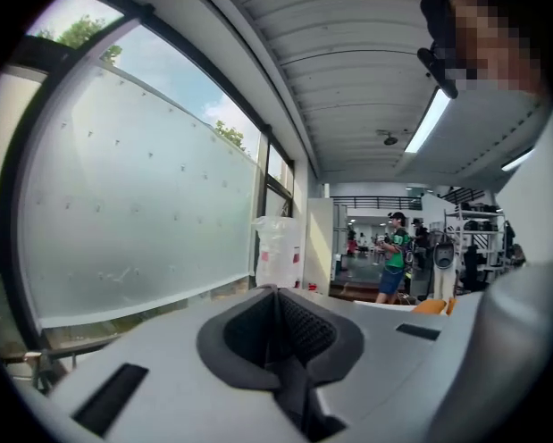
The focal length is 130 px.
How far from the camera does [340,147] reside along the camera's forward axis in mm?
2310

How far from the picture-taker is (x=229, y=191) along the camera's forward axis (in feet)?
3.61

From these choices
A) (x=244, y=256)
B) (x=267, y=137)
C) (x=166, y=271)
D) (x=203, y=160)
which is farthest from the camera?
(x=267, y=137)

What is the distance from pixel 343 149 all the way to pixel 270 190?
183.0 centimetres

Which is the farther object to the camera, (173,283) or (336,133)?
(336,133)

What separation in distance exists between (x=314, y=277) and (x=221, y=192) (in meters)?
1.84

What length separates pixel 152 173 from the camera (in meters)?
0.55

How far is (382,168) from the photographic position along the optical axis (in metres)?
2.66

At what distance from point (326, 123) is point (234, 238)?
210.4 cm

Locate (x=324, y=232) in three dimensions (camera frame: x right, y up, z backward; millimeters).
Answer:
(762, -176, -2058)

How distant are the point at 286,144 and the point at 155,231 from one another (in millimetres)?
2017

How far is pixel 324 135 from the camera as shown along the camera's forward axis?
2.02 m

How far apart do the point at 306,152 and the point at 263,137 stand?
1037 millimetres

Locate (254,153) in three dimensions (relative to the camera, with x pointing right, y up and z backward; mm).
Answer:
(-255, 789, -1444)

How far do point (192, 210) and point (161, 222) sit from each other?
0.22 m

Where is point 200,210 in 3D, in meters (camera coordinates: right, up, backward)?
(-0.525, 0.079, -0.856)

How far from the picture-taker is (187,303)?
73.4 cm

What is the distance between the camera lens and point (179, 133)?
64.7 cm

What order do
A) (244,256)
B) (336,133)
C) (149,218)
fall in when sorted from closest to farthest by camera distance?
1. (149,218)
2. (244,256)
3. (336,133)

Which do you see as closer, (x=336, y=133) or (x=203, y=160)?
(x=203, y=160)

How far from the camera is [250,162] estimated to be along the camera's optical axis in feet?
4.48

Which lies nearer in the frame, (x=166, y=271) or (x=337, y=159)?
(x=166, y=271)

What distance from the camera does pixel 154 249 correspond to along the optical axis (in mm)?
569
